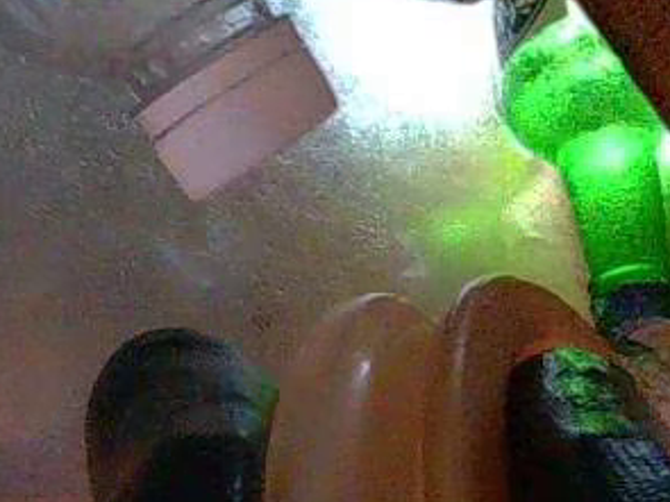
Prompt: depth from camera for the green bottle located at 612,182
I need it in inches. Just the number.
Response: 13.0

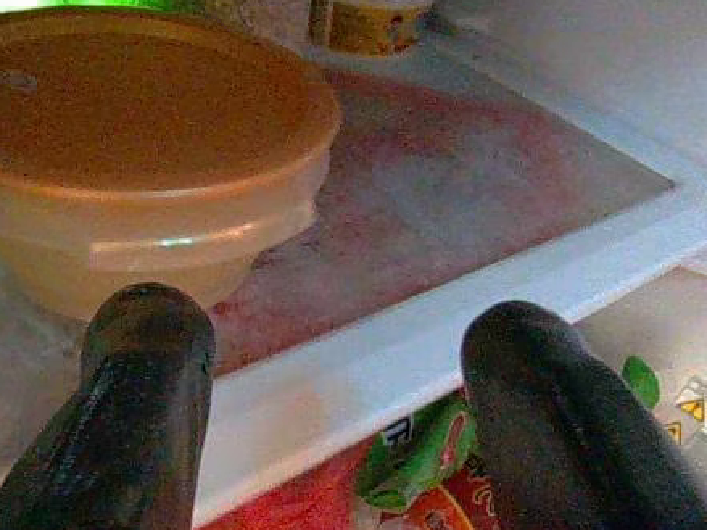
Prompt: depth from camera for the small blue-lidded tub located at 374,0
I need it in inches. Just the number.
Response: 16.0

